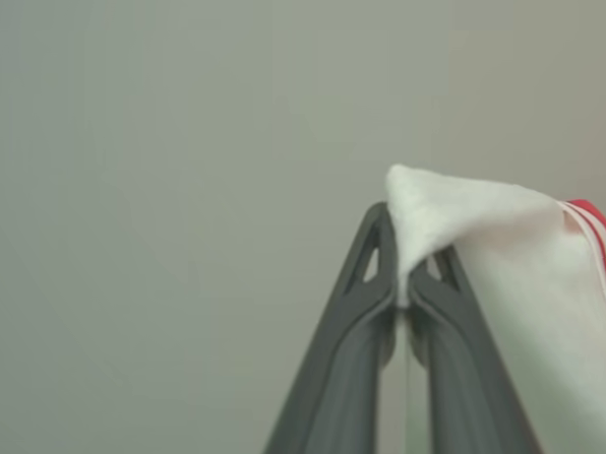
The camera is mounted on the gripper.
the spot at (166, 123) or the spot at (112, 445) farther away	spot at (112, 445)
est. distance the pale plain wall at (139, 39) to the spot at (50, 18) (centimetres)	5.7
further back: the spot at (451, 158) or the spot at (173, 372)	spot at (173, 372)
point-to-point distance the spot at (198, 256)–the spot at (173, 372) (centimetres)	9.2
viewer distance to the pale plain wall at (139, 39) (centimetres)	32.8
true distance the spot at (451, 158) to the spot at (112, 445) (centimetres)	33.1
